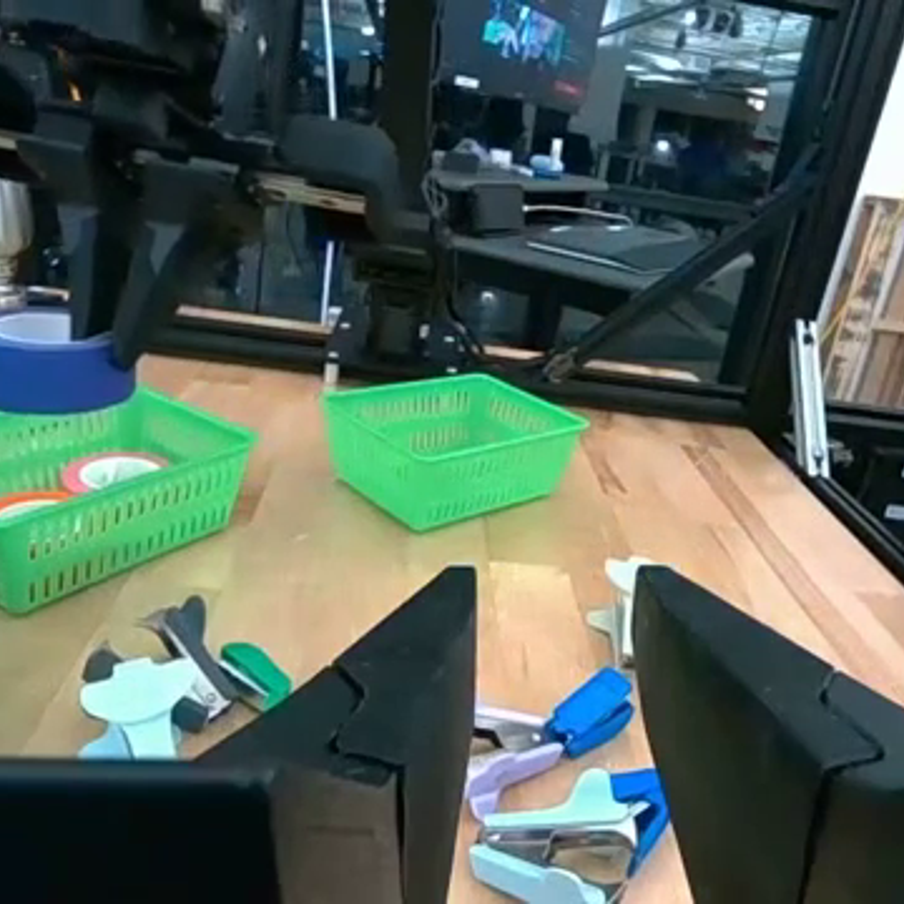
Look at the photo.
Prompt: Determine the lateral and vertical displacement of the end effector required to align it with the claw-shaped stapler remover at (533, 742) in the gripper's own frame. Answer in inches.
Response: Shift 0.5in to the right and 6.5in down.

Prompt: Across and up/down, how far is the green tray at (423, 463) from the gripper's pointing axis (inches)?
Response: You'd move 1.7in to the left and 4.3in down.

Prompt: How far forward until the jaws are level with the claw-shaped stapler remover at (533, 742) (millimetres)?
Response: That'd be 176mm.

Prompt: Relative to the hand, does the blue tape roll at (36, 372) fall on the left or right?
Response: Going by the photo, left.

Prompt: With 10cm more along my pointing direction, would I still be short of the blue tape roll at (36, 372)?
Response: yep

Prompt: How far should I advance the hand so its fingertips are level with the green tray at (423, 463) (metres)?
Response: 0.352m from the fingertips.

